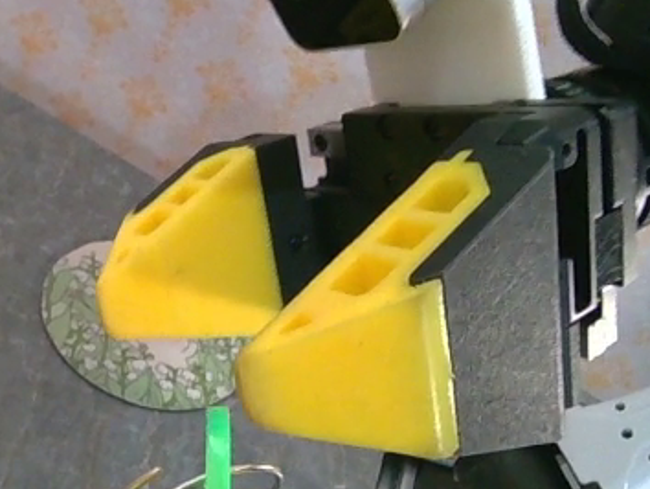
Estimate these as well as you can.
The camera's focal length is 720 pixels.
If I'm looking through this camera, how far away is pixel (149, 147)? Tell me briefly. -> Approximately 795 mm.
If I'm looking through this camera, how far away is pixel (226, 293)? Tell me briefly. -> Approximately 200 mm.
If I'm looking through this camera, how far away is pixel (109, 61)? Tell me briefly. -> Approximately 755 mm.
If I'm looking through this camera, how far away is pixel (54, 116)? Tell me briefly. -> Approximately 721 mm.
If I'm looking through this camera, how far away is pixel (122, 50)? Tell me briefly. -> Approximately 746 mm.
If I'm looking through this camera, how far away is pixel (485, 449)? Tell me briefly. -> Approximately 137 mm.
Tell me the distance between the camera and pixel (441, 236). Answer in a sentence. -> It's roughly 133 mm from the lens.
